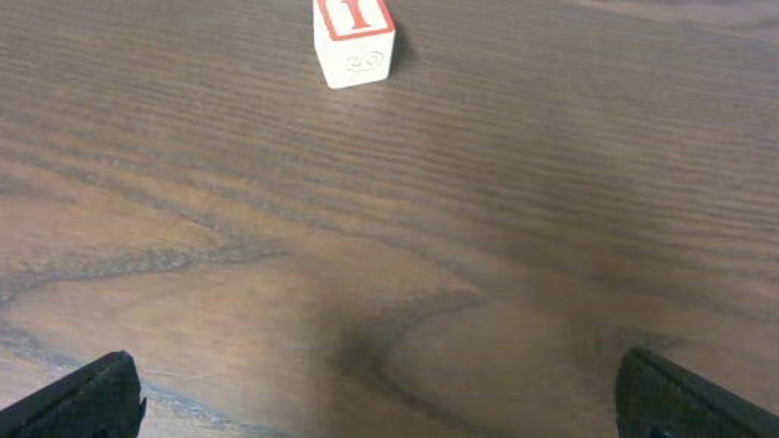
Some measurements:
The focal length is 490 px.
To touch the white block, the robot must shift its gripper 0.8 centimetres left, 5.7 centimetres up and 15.4 centimetres forward.
